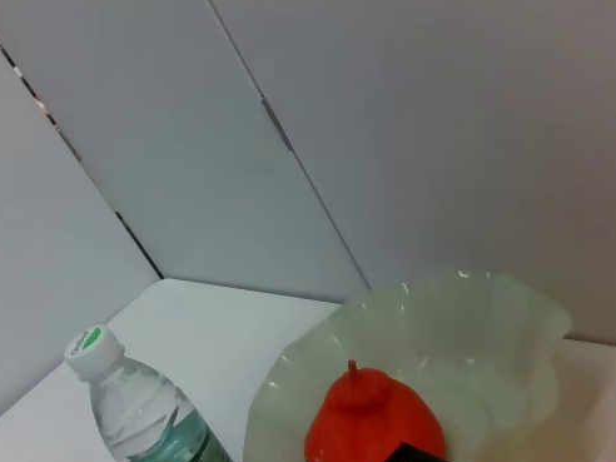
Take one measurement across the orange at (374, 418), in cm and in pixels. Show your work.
Physical size ≈ 7.9 cm
Endpoints: (305, 450), (420, 398)
Size in pixels = √((420 - 305)² + (450 - 398)²) = 126 px
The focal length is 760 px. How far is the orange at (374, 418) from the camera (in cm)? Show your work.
Depth = focal length · physical size / size in pixels = 760 · 7.9 / 126 = 47.7 cm
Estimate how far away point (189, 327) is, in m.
0.83
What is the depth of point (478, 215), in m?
0.50
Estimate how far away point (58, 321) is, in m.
0.93
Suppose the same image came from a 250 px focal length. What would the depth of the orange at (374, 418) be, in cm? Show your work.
Depth = focal length · physical size / size in pixels = 250 · 7.9 / 126 = 15.7 cm
